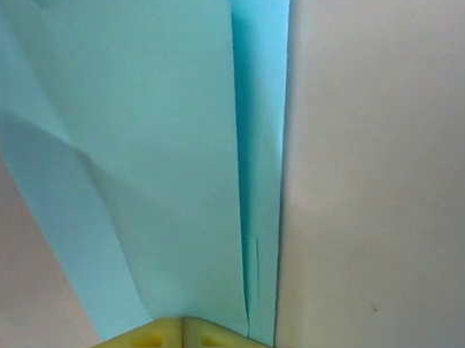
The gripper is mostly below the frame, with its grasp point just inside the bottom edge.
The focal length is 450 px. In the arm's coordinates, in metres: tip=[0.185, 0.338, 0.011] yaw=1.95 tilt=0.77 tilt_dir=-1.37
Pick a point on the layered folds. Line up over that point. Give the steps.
Layered folds: at (146, 133)
Going straight down, the gripper lands at: (189, 336)
Gap right in the image ≈ -0.011 m
Gap up in the image ≈ 0.042 m
Image right, in the arm's axes = (cos(yaw), sin(yaw)) = (cos(1.95), sin(1.95)) = (-0.370, 0.929)
Image up, in the arm's axes = (-sin(yaw), cos(yaw)) = (-0.929, -0.370)
Move = gap right × image right + gap up × image up = -0.011 × (-0.370, 0.929) + 0.042 × (-0.929, -0.370) = (-0.035, -0.026) m
New position = tip + move = (0.185, 0.338) + (-0.035, -0.026) = (0.150, 0.312) m
Length of the move = √((-0.035)² + (-0.026)²) = 0.044 m
Lined up already (within 0.02 m)? 0.044 ≥ 0.02, so no
